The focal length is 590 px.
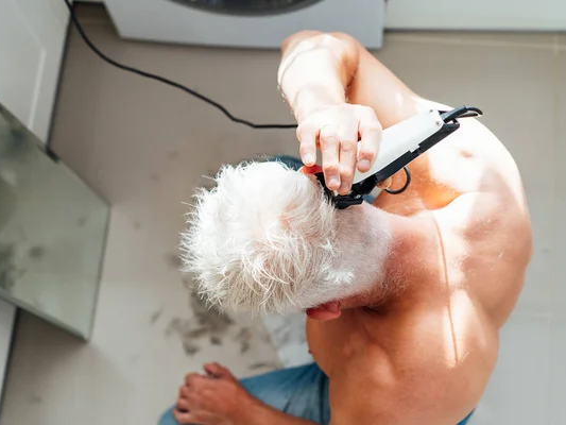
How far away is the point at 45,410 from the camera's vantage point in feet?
4.03

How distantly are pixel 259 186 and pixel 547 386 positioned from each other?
0.93 metres

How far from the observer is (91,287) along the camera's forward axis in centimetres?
126

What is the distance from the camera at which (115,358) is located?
1.25 meters

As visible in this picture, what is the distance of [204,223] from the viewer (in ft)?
2.00

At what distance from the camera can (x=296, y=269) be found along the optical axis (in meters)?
0.58

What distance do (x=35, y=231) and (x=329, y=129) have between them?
28.8 inches

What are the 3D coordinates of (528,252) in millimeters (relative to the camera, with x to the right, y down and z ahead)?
(335, 54, 810)

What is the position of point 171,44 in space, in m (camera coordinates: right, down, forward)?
(-0.27, -0.41, 1.42)

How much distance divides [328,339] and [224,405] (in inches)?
12.3

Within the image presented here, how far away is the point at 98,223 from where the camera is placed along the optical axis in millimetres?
1278

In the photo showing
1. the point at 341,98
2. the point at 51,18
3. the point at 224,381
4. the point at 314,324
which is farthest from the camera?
the point at 51,18

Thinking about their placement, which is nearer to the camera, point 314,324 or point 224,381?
point 314,324

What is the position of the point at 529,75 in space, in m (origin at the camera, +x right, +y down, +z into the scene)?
(0.57, -0.31, 1.37)

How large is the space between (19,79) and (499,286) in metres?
1.00

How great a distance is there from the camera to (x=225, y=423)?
1.07m

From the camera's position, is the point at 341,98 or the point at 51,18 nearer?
the point at 341,98

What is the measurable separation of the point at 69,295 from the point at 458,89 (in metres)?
0.97

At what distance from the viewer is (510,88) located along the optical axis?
1361mm

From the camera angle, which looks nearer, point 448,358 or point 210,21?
point 448,358

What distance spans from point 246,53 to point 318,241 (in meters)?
0.93

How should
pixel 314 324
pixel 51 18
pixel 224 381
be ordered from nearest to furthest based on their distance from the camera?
pixel 314 324 → pixel 224 381 → pixel 51 18

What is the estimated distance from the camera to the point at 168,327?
126 cm
